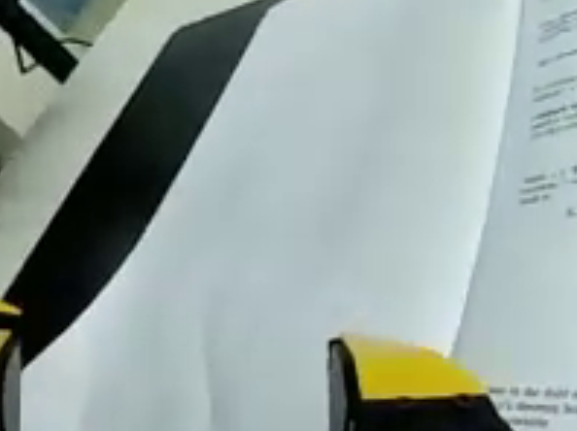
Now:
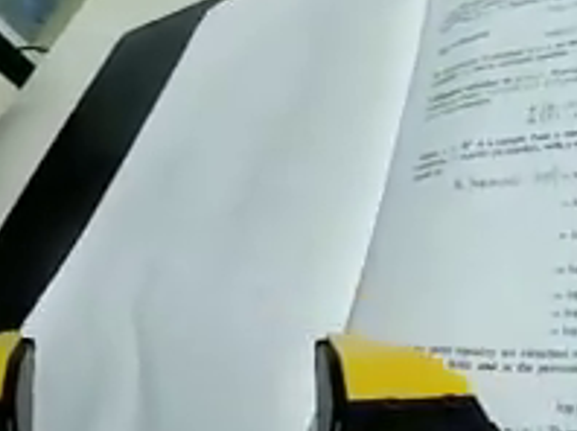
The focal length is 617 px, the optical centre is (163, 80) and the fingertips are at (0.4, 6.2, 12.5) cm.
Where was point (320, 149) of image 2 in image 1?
[410, 164]
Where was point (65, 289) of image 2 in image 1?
[120, 308]
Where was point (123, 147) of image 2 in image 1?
[181, 151]
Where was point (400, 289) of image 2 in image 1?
[509, 323]
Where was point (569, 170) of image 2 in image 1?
out of view
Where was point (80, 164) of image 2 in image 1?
[131, 168]
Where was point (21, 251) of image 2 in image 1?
[67, 260]
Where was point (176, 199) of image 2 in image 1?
[242, 213]
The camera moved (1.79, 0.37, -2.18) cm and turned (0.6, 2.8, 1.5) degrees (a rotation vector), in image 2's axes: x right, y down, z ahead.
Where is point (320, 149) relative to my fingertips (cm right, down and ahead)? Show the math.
Match in image 1: (410, 164)
Lens distortion: too large to triangulate
Depth ≈ 22.9 cm
Right of the camera ≈ 6.0 cm
Down from the camera ≈ 2.6 cm
From the fingertips = (right, down, depth) - fingertips = (6.0, 2.6, 22.9) - (0.4, 6.2, 12.5) = (5.6, -3.6, 10.4) cm
Between the fingers? no
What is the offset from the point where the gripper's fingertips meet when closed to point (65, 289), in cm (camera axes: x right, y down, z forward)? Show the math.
Match in image 1: (120, 308)
Lens distortion: too large to triangulate
Depth ≈ 29.0 cm
Right of the camera ≈ -4.8 cm
Down from the camera ≈ 10.4 cm
From the fingertips = (right, down, depth) - fingertips = (-4.8, 10.4, 29.0) - (0.4, 6.2, 12.5) = (-5.2, 4.2, 16.5) cm
Between the fingers? no
